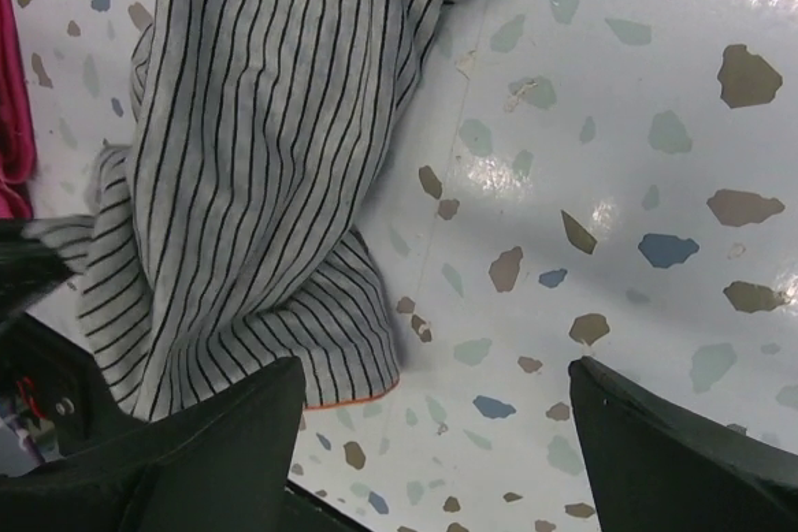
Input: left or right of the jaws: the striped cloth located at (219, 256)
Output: Left
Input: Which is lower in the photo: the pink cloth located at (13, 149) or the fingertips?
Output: The fingertips
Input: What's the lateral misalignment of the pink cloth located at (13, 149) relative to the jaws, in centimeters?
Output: 25.6 centimeters to the left
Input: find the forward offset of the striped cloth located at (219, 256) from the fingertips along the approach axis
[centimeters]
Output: 5.7 centimeters
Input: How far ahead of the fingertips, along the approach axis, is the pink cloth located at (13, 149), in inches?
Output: 7.6 inches
